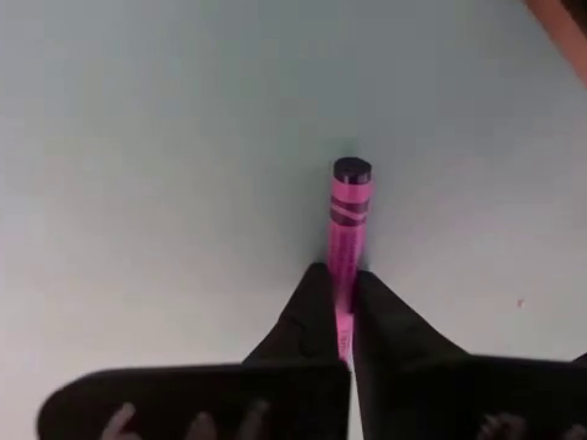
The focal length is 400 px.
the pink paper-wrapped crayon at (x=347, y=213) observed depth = 88 millimetres.
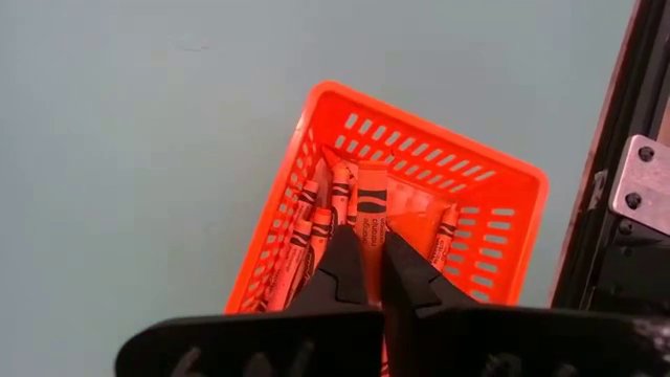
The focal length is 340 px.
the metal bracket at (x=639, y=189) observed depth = 200 millimetres.
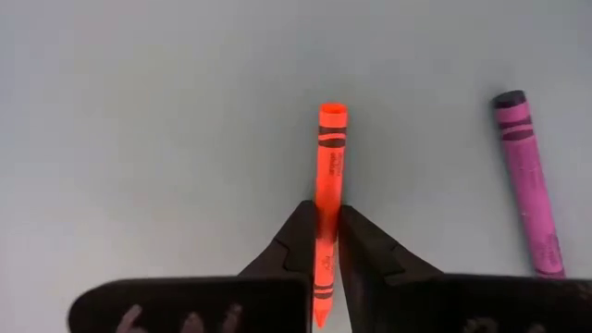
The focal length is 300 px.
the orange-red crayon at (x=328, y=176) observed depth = 97 millimetres.
